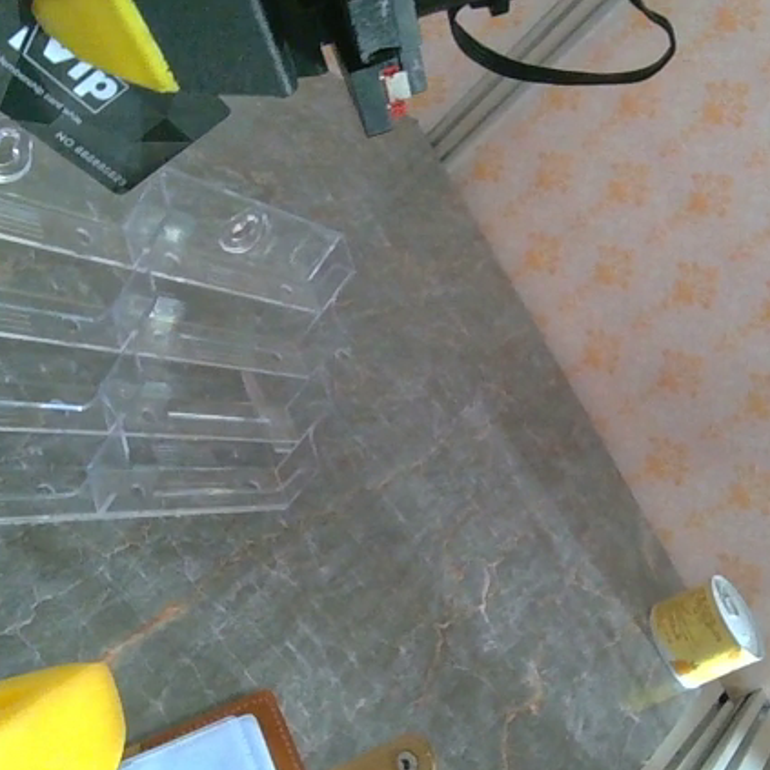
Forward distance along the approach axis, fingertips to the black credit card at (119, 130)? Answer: Roughly 190 mm.
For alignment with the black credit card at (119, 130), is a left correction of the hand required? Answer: Yes.
